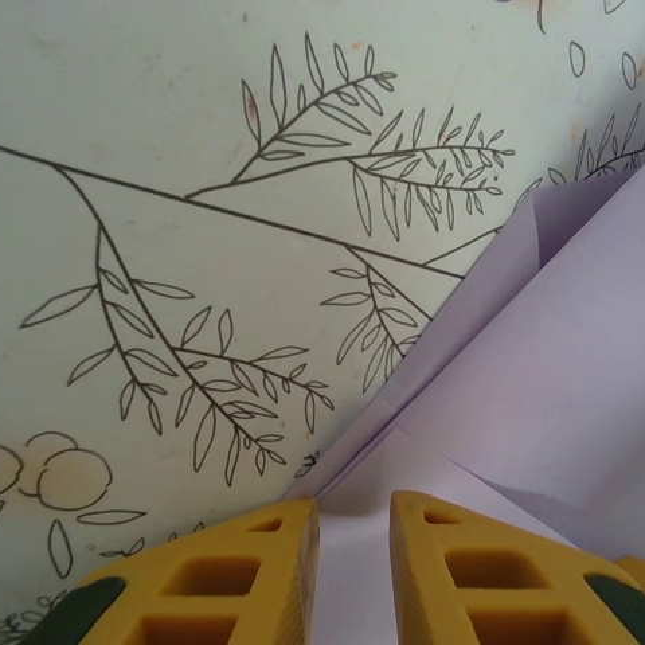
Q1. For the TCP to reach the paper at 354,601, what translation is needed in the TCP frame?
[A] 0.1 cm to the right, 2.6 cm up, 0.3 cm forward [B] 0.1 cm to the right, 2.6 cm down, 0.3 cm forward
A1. [B]

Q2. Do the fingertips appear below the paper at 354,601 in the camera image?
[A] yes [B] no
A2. [B]

